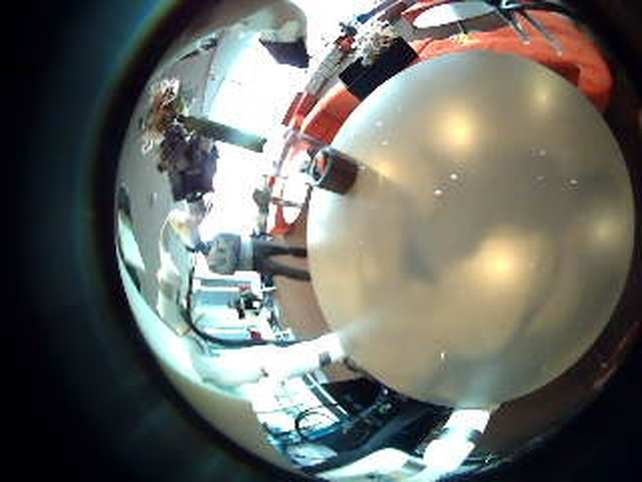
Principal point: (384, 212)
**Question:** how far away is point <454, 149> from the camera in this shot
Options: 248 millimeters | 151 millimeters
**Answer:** 248 millimeters

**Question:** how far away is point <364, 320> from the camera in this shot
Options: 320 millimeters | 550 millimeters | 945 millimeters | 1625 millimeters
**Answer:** 320 millimeters

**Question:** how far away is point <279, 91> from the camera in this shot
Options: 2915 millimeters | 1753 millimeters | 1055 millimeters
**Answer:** 2915 millimeters

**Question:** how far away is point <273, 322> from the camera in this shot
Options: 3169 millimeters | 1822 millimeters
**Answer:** 3169 millimeters

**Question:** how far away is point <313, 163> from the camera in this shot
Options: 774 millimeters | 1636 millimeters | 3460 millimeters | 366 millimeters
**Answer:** 366 millimeters

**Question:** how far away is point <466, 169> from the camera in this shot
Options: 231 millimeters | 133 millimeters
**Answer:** 231 millimeters

